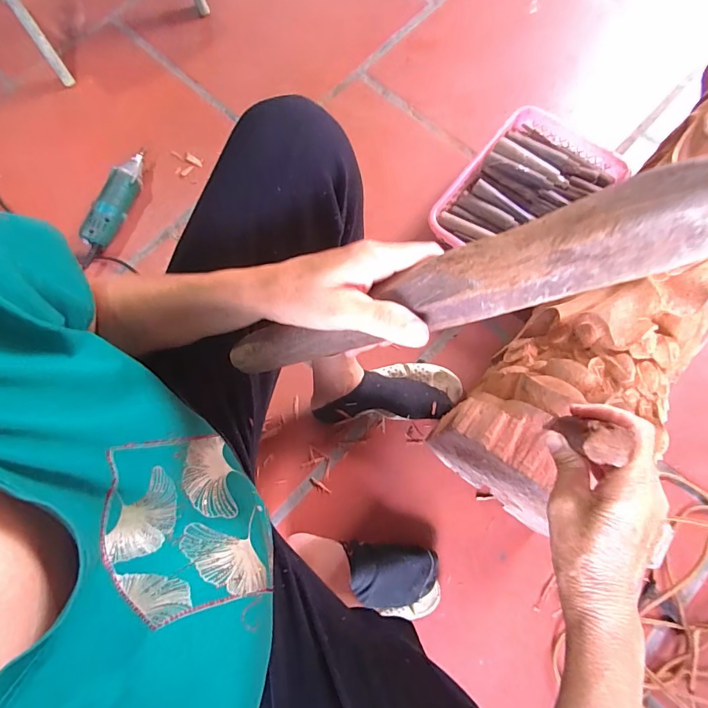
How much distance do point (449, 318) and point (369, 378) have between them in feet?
1.25

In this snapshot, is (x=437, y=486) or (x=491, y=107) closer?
(x=437, y=486)

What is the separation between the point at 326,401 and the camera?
2.128ft

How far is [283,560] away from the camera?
1.405ft

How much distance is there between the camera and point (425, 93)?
0.88m

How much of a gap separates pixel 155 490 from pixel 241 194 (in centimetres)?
25.0

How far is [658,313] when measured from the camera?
49.3 centimetres

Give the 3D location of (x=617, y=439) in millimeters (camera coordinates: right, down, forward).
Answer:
(164, 53, 263)

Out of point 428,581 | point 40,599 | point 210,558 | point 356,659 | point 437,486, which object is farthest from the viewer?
point 437,486

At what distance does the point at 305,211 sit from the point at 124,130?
73.7 centimetres

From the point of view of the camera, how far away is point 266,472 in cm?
67.6

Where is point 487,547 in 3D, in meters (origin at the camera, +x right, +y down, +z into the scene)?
(0.204, 0.296, 0.648)

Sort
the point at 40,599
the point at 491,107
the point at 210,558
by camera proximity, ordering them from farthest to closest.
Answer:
the point at 491,107 → the point at 210,558 → the point at 40,599

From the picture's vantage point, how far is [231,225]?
0.39m

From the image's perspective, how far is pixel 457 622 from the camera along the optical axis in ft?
2.03

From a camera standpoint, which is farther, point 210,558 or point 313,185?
point 313,185

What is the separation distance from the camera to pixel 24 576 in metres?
0.20

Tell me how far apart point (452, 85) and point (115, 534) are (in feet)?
3.18

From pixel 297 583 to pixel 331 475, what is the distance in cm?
27.8

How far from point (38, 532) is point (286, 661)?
23.9 centimetres

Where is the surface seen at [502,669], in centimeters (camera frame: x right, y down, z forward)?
(20.6, 43.7, 58.8)

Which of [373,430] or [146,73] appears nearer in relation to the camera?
[373,430]

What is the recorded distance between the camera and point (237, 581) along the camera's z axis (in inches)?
10.84
